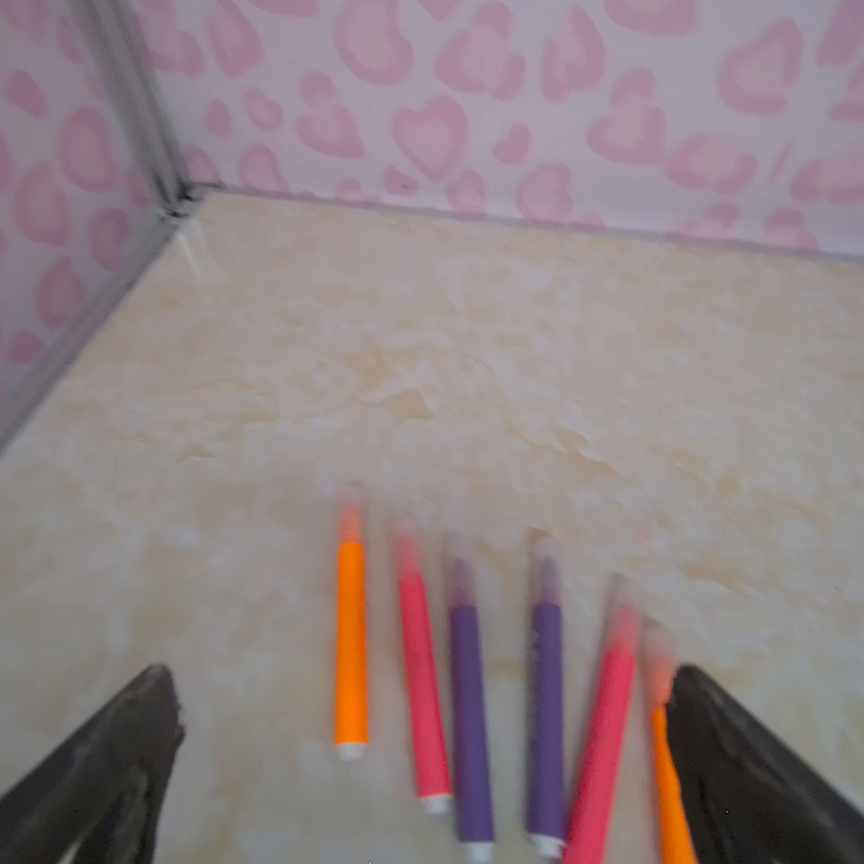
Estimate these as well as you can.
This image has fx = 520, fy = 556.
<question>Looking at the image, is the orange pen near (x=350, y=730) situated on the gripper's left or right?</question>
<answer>left</answer>
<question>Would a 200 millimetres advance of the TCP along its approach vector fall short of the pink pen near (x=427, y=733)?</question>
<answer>no</answer>
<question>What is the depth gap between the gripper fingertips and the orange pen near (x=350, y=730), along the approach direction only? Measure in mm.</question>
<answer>92</answer>
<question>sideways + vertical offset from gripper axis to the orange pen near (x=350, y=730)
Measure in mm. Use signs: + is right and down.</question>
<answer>(-29, 152)</answer>
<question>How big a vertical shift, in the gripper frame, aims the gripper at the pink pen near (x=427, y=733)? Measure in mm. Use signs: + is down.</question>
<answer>150</answer>
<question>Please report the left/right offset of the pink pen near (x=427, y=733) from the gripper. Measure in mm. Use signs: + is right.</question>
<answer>8</answer>
